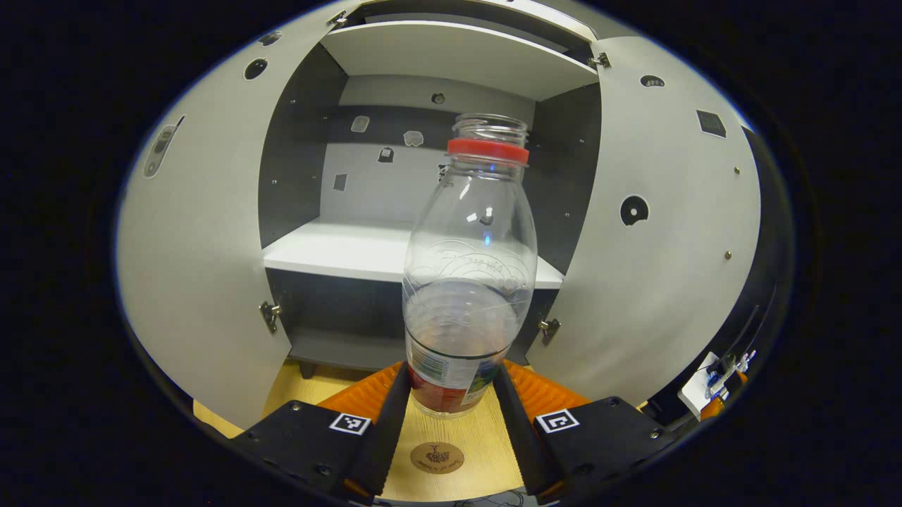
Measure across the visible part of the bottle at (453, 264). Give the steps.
True size ≈ 5.3 cm
Edge pixels: (405, 259), (536, 273)
Size in the image = √((536 - 405)² + (273 - 259)²) = 132 px
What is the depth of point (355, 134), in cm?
42.5
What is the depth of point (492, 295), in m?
0.080
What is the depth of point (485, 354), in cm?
8.9
